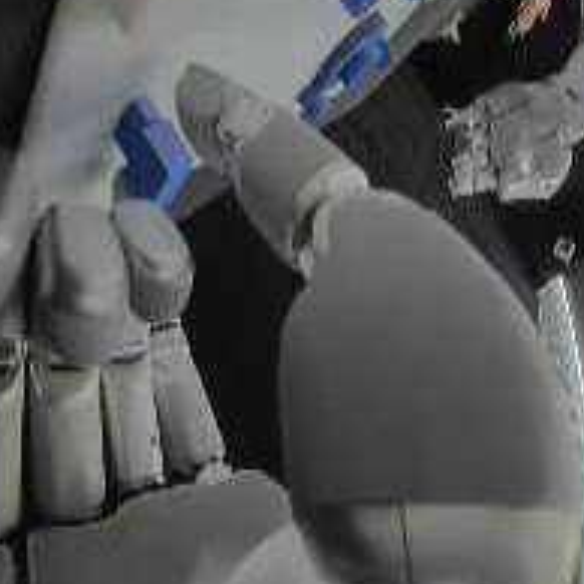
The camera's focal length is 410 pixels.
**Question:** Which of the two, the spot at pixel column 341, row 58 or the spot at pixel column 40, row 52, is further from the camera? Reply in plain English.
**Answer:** The spot at pixel column 341, row 58 is the farther one.

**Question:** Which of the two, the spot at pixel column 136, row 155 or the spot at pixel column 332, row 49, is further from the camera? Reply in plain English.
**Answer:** The spot at pixel column 332, row 49 is the farther one.

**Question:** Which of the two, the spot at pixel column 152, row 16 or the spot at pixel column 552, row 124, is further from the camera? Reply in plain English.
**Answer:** The spot at pixel column 552, row 124 is the farther one.

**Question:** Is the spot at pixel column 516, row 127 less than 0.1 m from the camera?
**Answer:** no

